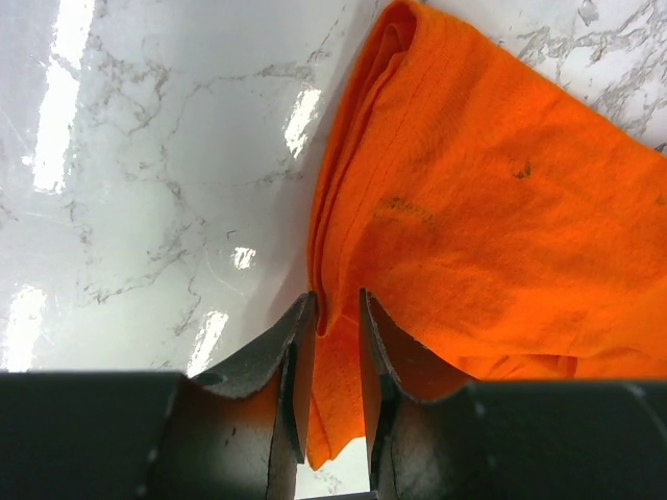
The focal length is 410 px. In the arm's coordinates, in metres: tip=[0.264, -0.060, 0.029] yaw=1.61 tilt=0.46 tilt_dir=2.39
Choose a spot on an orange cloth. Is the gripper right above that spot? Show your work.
Orange cloth: at (498, 216)
Going straight down, the gripper lands at: (326, 287)
Offset right in the image ≈ 0.069 m
Offset up in the image ≈ 0.021 m
Image right, in the arm's axes = (cos(yaw), sin(yaw)) = (cos(1.61), sin(1.61)) = (-0.039, 0.999)
Image up, in the arm's axes = (-sin(yaw), cos(yaw)) = (-0.999, -0.039)
Move = offset right × image right + offset up × image up = 0.069 × (-0.039, 0.999) + 0.021 × (-0.999, -0.039) = (-0.024, 0.068) m
Target = tip + move = (0.264, -0.060) + (-0.024, 0.068) = (0.240, 0.008) m
Length of the move = √((-0.024)² + 0.068²) = 0.072 m
Lined up (within 0.02 m)? 0.072 ≥ 0.02, so no
